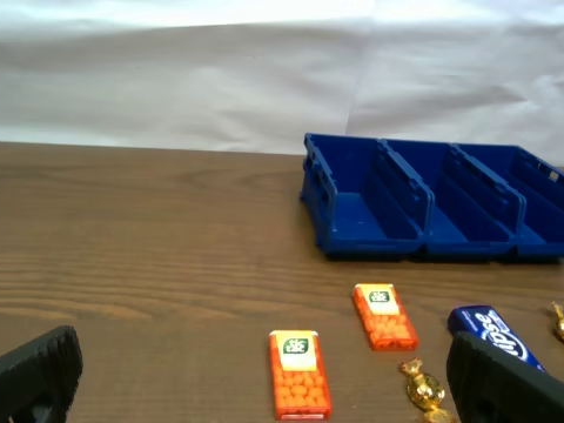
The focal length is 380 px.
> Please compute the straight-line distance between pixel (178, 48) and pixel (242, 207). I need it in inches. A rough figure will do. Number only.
10
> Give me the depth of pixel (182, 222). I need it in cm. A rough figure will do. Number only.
43
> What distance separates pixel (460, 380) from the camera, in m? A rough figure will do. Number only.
0.09
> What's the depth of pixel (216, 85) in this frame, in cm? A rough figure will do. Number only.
55
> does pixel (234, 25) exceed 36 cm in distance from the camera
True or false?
True.
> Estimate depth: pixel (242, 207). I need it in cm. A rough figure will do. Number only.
47
